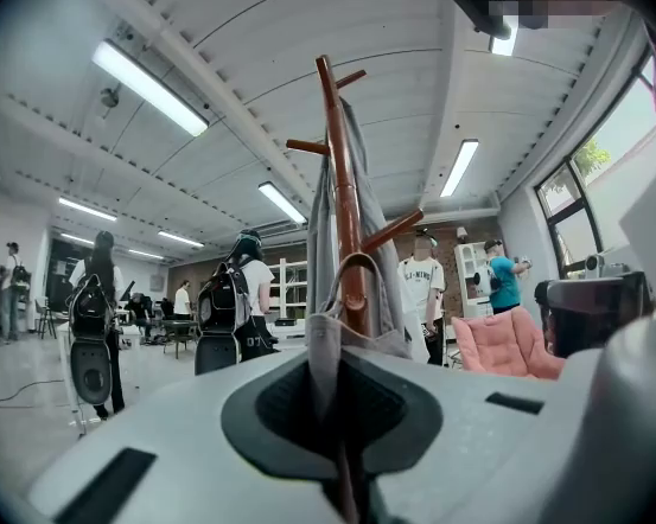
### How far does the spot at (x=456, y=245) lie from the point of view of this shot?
10.7 feet

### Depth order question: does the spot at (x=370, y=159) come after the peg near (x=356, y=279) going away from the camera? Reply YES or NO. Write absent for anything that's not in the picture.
YES

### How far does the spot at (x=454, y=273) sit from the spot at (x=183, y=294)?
19.3 feet

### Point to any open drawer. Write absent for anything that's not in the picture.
absent

